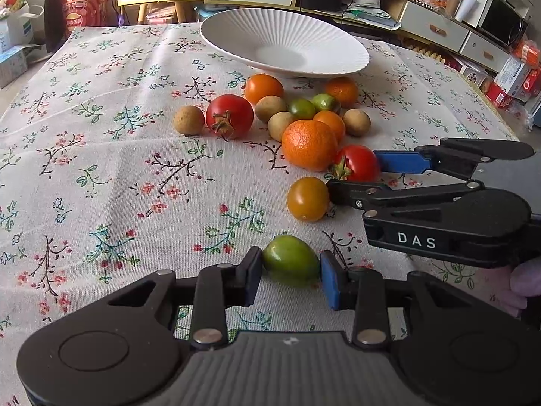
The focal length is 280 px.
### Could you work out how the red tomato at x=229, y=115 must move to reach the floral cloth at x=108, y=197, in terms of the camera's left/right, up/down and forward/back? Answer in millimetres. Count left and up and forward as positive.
[+82, -62, -35]

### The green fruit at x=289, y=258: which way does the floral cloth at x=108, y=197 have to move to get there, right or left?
right

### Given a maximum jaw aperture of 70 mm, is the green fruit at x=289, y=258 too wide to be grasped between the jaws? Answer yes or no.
no

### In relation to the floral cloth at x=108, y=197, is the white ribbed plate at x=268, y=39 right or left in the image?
right

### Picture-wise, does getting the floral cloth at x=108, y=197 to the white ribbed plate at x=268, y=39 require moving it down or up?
up

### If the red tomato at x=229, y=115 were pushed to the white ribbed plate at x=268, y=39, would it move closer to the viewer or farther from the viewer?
farther

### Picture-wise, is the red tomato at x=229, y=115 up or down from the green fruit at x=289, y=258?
up

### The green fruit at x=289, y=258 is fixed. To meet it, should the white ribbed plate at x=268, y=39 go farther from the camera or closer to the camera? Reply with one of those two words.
closer

